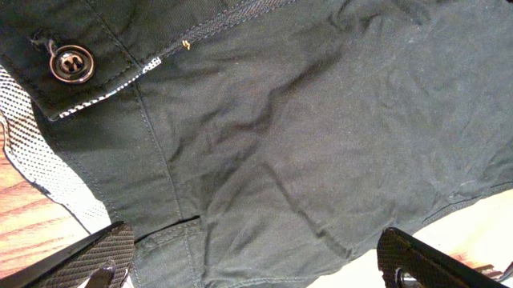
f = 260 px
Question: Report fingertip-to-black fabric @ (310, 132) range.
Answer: About 0.104 metres.

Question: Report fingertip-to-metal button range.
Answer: About 0.109 metres.

